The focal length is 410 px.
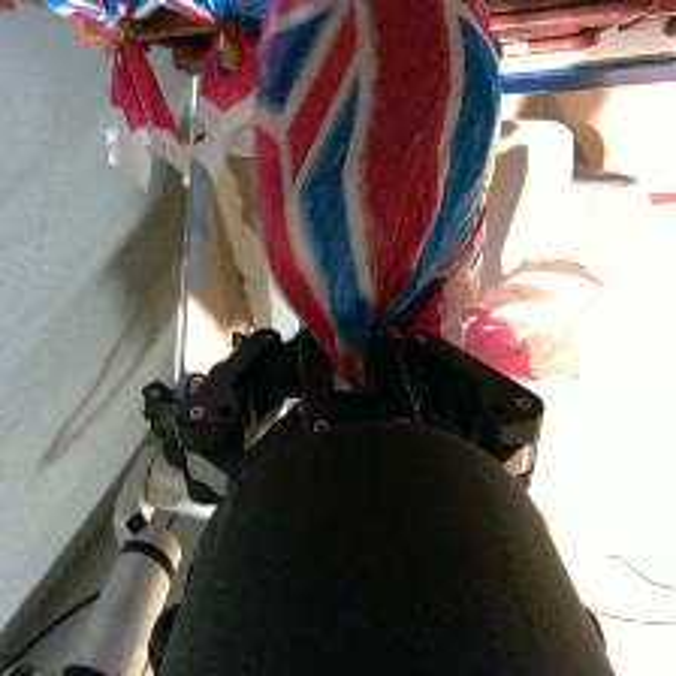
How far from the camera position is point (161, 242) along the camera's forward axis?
71.6 cm

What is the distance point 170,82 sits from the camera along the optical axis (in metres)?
0.600

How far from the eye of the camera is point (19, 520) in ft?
1.570

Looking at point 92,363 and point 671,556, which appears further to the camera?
point 671,556

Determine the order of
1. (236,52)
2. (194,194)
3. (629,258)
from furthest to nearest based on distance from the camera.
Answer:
1. (194,194)
2. (629,258)
3. (236,52)

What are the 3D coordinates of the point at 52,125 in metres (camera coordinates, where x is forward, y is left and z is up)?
(0.420, 0.289, 0.162)

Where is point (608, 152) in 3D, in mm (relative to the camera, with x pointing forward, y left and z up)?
(654, -440, 220)

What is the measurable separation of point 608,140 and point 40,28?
0.759 metres

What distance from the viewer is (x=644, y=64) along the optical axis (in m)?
0.526

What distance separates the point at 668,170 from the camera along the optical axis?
63.1 centimetres

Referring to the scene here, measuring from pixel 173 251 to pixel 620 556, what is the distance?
3.117 ft

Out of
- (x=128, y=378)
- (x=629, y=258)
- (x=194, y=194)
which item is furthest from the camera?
(x=194, y=194)

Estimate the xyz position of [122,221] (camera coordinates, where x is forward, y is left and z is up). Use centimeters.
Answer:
(58.3, 30.0, 12.1)

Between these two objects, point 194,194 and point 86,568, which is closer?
point 86,568

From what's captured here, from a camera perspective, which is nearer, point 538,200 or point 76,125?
point 538,200

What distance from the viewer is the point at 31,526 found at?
49.9 cm

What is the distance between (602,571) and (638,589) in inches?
2.65

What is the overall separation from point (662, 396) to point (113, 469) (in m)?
0.917

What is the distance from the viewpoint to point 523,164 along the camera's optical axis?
30.3 cm

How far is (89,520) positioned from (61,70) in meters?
0.477

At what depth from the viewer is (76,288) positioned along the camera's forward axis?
0.506m

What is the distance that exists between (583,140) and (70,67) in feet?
2.351

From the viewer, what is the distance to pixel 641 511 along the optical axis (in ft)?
2.438
